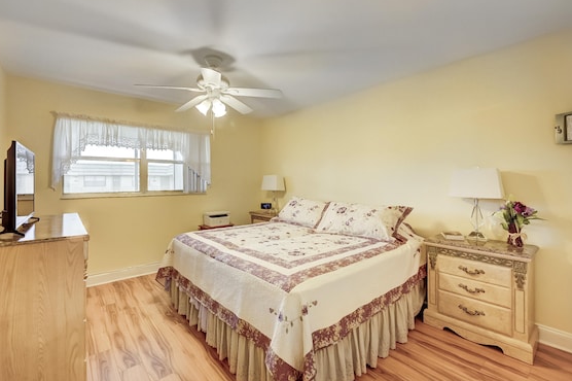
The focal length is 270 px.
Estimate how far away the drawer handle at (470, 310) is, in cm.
215.0
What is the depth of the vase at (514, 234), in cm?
214.6
